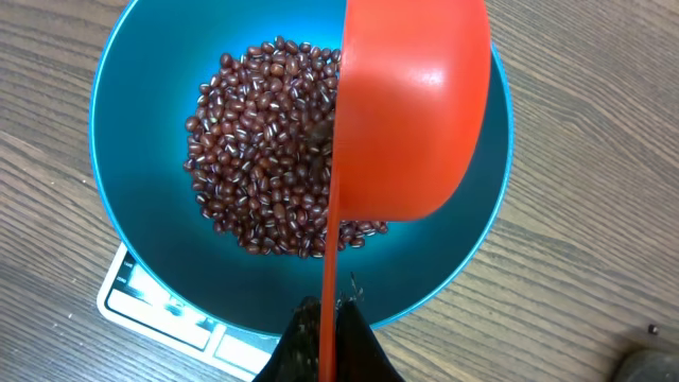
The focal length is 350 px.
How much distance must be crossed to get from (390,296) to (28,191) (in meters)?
0.237

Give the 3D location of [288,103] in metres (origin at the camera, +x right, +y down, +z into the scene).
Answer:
(-0.026, -0.045, 0.181)

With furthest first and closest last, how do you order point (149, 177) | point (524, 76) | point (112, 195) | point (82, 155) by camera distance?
1. point (524, 76)
2. point (82, 155)
3. point (149, 177)
4. point (112, 195)

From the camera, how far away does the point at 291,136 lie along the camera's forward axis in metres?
0.179

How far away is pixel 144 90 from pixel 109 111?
0.071 ft

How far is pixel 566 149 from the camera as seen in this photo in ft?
0.834

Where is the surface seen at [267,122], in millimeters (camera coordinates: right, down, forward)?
(-36, -35, 178)

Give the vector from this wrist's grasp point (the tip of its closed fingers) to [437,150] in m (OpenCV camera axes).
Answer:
(0.027, -0.045, -0.003)

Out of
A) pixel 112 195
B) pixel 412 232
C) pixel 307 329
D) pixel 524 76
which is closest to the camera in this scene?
pixel 307 329

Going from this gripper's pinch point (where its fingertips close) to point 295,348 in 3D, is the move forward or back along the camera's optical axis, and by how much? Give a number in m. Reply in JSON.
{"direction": "back", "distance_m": 0.030}

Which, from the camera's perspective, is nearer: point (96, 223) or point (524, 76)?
point (96, 223)

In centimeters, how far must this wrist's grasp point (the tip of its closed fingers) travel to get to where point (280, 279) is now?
8.0

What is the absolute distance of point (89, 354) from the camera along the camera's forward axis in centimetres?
22.1

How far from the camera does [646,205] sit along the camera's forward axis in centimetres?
25.9

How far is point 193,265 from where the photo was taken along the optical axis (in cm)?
14.7

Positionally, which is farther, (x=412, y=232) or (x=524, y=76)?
(x=524, y=76)

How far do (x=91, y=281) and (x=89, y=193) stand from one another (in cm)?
5.7

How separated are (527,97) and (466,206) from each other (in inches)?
5.89

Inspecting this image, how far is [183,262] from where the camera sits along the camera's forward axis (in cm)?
14.3

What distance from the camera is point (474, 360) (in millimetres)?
244

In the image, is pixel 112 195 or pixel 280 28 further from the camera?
pixel 280 28

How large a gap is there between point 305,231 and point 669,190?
0.284 metres

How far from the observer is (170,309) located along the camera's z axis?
21.0 cm

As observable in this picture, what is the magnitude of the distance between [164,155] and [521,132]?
0.236 metres

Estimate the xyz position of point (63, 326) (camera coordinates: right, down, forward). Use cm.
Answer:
(-17.6, 8.8, 22.0)

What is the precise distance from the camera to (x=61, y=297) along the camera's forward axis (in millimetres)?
220

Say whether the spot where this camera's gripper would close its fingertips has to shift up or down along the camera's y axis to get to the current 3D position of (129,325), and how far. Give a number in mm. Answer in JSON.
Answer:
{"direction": "down", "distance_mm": 48}
